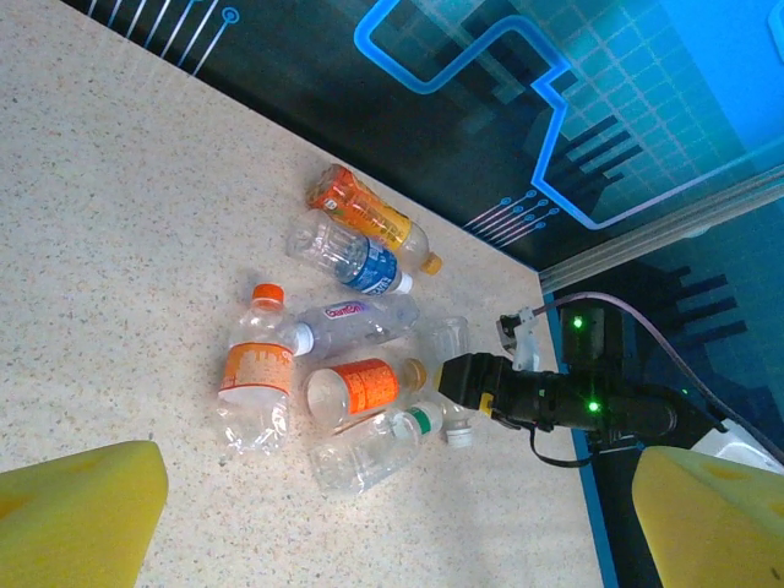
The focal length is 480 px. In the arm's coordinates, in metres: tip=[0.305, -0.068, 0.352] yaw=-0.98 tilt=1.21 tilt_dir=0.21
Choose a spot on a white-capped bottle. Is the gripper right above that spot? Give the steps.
White-capped bottle: at (358, 458)
Where the gripper would land: (25, 555)
Offset right in the image ≈ 0.220 m
Offset up in the image ≈ 0.090 m
Image right, in the arm's axes = (cos(yaw), sin(yaw)) = (cos(-0.98), sin(-0.98)) = (0.557, -0.830)
Image up, in the arm's axes = (-sin(yaw), cos(yaw)) = (0.830, 0.557)
Move = offset right × image right + offset up × image up = 0.220 × (0.557, -0.830) + 0.090 × (0.830, 0.557) = (0.197, -0.132) m
Target = tip + move = (0.305, -0.068) + (0.197, -0.132) = (0.502, -0.200) m
Length of the move = √(0.197² + (-0.132)²) = 0.237 m
Lined up (within 0.02 m)? 0.237 ≥ 0.02, so no
